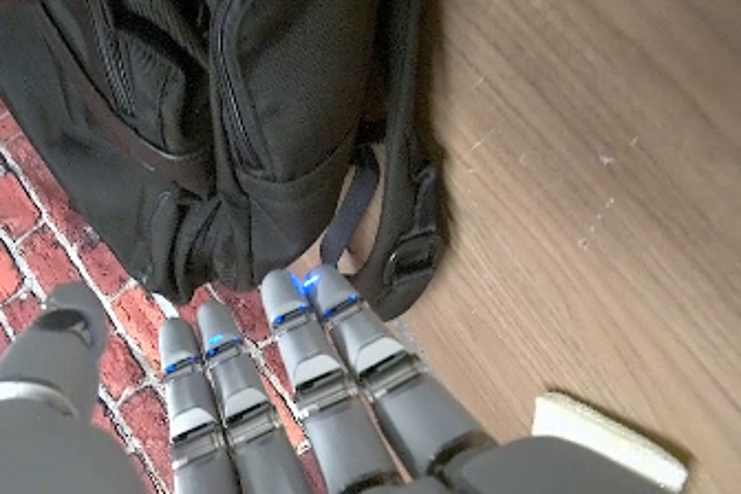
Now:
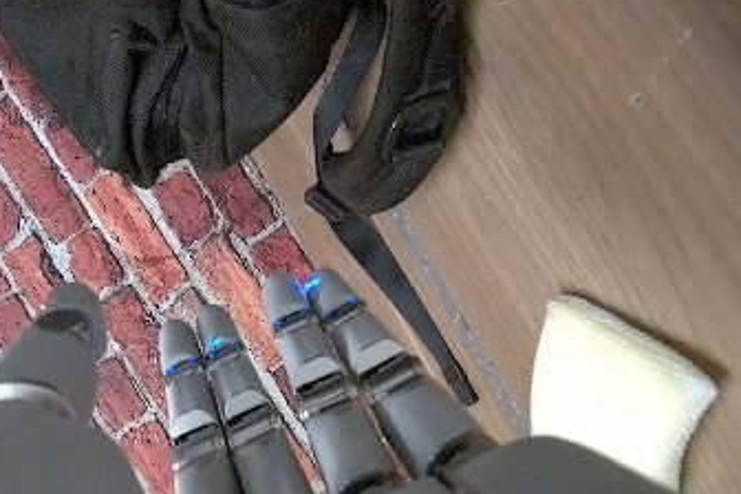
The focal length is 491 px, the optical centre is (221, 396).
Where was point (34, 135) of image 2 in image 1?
[67, 256]
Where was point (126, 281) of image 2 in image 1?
[147, 381]
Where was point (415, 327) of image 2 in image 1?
hidden
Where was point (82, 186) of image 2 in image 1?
[109, 298]
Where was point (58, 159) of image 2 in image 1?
[88, 276]
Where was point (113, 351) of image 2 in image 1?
[134, 448]
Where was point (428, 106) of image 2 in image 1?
[419, 243]
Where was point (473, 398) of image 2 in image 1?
hidden
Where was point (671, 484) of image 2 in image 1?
out of view
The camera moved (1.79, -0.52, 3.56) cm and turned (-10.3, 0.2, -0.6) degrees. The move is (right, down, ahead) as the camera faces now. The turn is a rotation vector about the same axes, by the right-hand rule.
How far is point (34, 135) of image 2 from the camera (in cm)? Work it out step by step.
Same point in image 1: (67, 256)
Lens distortion: small, but non-square pixels can throw off triangulation
Estimated depth ≈ 65.8 cm
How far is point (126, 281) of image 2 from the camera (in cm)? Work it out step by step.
Same point in image 1: (147, 381)
Lens distortion: small, but non-square pixels can throw off triangulation
Estimated depth ≈ 65.7 cm
